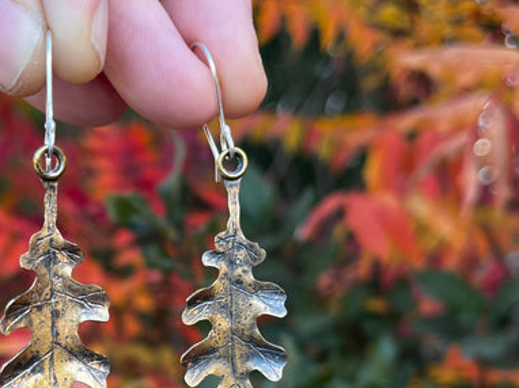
What does the silver ear wire hook seen at [220, 114] measure lengthwise? A rough figure will do. Reply in plain English.
Answer:
Around 2 centimeters, longest side.
